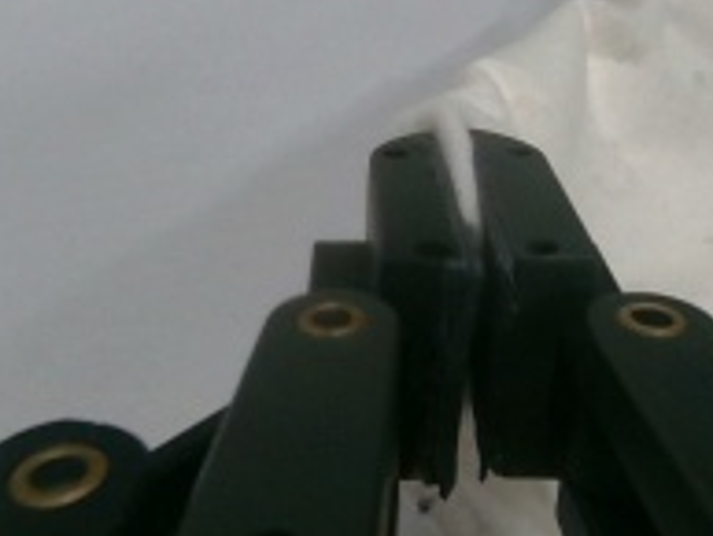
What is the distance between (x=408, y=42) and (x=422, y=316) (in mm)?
105

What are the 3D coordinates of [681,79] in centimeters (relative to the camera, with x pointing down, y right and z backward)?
(-4.1, 7.0, -17.0)

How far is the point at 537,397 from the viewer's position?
0.284ft

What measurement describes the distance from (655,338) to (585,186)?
3.44 inches

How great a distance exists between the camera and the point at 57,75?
16.4 cm

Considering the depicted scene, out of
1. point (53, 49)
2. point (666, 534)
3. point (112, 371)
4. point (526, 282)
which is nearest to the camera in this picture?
point (666, 534)

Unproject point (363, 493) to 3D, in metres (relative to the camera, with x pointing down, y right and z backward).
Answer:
(0.017, 0.001, -0.058)

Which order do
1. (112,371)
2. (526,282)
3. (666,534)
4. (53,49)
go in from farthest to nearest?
(53,49)
(112,371)
(526,282)
(666,534)

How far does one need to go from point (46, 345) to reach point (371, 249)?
7.0 centimetres

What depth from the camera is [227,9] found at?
0.582 ft

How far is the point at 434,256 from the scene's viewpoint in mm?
89

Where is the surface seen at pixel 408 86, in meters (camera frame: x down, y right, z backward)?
(-0.039, 0.011, -0.173)

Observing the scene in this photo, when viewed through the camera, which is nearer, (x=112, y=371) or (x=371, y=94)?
(x=112, y=371)

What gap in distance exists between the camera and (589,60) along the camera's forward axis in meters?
0.164

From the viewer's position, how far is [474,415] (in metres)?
0.093

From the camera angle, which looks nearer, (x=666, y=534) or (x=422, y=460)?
(x=666, y=534)

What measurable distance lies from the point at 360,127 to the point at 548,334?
92mm

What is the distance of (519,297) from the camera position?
84 mm

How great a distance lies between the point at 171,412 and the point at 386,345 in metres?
0.069

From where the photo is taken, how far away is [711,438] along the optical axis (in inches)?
2.44

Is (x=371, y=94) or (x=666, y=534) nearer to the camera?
(x=666, y=534)

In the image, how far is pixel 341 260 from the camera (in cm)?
9.7

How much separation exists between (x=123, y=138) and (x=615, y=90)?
0.100 metres
